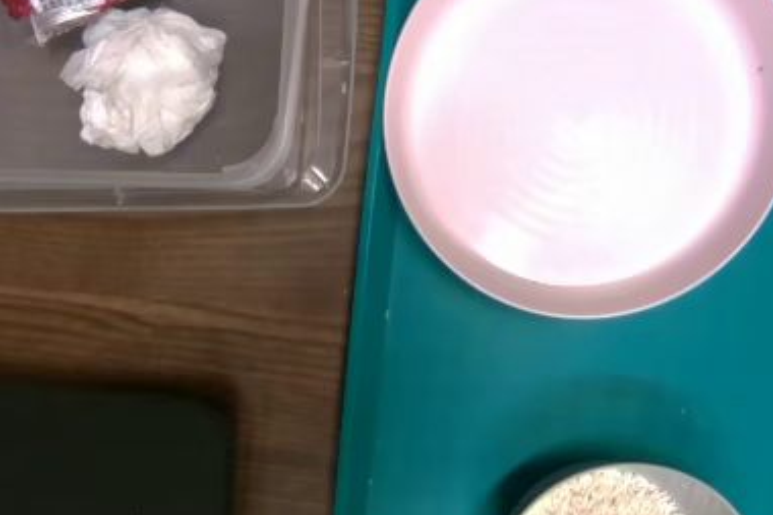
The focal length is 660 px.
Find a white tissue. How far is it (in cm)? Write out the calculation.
Position in the image: (145, 66)
Edge pixels: (65, 65), (215, 93)
Apparent size = √((215 − 65)² + (93 − 65)²) = 153 px
Real size ≈ 7.3 cm
Depth = focal length × real size ÷ apparent size = 660 × 7.3 ÷ 153 = 31.5 cm
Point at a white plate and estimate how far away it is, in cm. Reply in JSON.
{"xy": [592, 102], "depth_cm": 31.7}
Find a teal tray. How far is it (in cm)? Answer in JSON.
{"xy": [733, 387], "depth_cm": 33.0}
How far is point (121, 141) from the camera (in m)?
0.305
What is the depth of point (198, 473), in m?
0.352
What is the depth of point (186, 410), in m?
0.348
